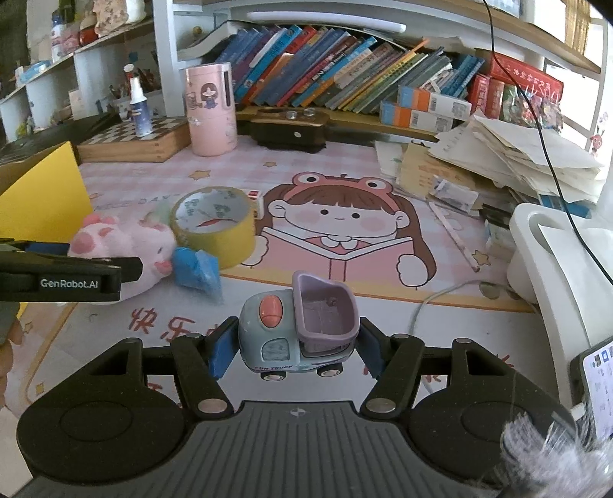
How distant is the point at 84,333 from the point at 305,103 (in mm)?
571

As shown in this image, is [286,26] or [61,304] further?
[286,26]

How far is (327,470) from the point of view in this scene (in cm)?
3.9

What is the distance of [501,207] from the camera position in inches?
13.41

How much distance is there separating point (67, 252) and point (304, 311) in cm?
20.4

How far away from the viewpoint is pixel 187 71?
371mm

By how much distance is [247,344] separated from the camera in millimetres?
112

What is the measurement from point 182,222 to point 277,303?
203 millimetres

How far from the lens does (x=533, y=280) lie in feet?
0.578

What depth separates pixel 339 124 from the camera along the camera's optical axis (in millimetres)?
503

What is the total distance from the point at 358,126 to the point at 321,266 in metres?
0.356

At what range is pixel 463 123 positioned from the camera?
44.8cm

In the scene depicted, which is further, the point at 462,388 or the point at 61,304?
the point at 61,304

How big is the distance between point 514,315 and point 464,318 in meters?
0.063

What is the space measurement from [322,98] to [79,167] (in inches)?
22.00

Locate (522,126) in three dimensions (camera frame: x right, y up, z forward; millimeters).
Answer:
(440, 249, 383)

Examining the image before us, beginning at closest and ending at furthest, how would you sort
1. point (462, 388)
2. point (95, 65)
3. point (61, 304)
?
point (462, 388)
point (61, 304)
point (95, 65)

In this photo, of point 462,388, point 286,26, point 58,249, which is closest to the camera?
point 462,388

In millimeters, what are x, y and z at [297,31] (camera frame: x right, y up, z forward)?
(4, 450, 448)

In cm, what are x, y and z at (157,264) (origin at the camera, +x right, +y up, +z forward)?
(-11.6, -0.8, 22.1)

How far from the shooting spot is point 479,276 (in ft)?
0.827

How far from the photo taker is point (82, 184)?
31.4 cm

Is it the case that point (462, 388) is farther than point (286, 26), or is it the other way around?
point (286, 26)
